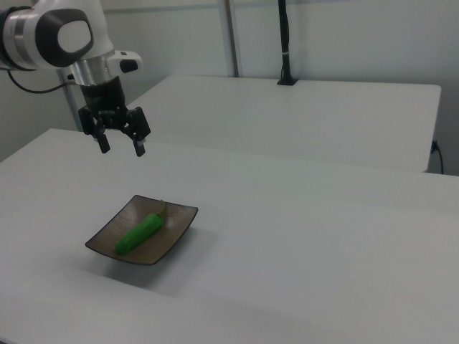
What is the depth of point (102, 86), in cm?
82.1
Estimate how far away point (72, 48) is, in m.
0.703
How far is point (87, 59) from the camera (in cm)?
77.6
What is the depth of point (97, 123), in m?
0.885
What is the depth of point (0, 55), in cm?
71.5
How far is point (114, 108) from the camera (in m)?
0.851
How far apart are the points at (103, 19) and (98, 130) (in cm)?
22.3
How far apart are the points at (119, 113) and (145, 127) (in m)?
0.057
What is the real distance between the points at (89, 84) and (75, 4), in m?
0.148
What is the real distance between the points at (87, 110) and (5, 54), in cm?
20.8
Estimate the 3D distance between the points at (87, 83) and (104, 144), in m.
0.169
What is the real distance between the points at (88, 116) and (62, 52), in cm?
22.1
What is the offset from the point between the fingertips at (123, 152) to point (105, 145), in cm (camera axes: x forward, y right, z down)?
1.0, -4.3, -1.4
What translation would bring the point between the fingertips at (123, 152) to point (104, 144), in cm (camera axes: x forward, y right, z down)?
0.7, -4.3, -1.7
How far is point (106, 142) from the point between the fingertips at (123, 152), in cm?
4.7
